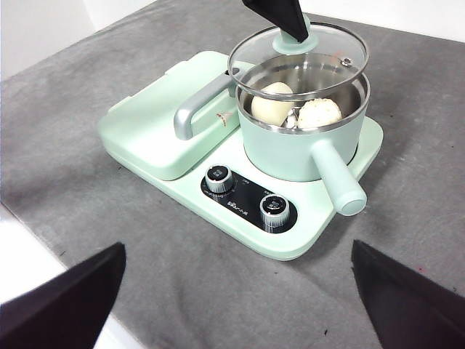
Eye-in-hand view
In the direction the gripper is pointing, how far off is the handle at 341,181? around 188 mm
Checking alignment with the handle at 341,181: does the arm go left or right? right
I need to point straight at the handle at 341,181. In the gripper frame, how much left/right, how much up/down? right by 98 mm; down by 49 mm
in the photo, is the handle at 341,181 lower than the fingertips no
